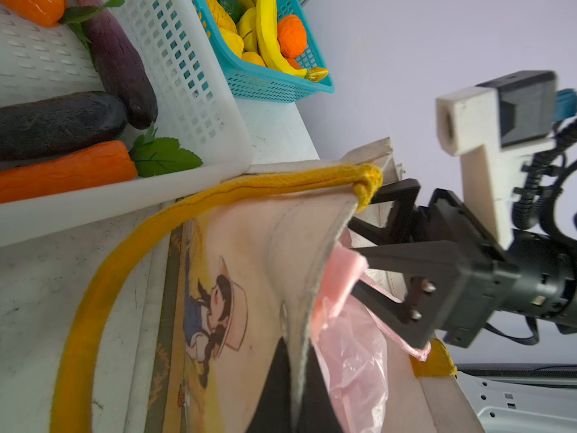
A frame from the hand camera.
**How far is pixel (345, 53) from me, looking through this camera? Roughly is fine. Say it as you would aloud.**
Fifty-seven centimetres.

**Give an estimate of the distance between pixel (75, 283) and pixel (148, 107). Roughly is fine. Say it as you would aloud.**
Sixteen centimetres.

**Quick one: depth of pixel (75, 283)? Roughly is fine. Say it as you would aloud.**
Twenty centimetres.

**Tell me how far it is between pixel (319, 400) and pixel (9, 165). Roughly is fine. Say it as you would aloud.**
Twenty-five centimetres.

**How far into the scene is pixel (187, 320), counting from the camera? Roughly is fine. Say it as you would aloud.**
Nineteen centimetres.

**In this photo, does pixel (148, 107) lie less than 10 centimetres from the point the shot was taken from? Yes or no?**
No.

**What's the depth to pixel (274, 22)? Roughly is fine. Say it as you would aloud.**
Forty-three centimetres.

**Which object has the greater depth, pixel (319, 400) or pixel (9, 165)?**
Pixel (9, 165).

